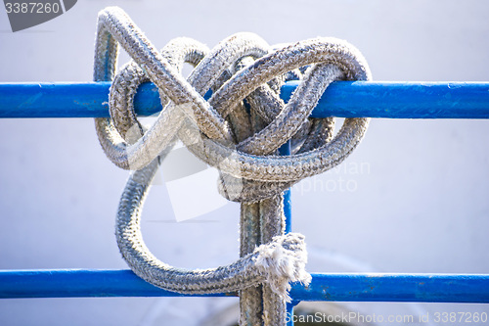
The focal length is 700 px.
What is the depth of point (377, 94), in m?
0.922
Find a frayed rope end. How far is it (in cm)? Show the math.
Location: (283, 262)
Opposite edges: (283, 298), (284, 235)
Size in the image = sqrt((284 - 283)^2 + (298 - 235)^2) = 63 px
True size ≈ 7.9 cm
Depth = focal length * true size / size in the image = 700 * 7.9 / 63 = 87.8 cm
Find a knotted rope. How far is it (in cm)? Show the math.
Location: (226, 146)
Opposite edges: (194, 40), (276, 322)
Size in the image = sqrt((276 - 194)^2 + (322 - 40)^2) = 294 px
True size ≈ 38.7 cm
Depth = focal length * true size / size in the image = 700 * 38.7 / 294 = 92.1 cm
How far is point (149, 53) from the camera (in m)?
0.871
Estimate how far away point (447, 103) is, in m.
0.925
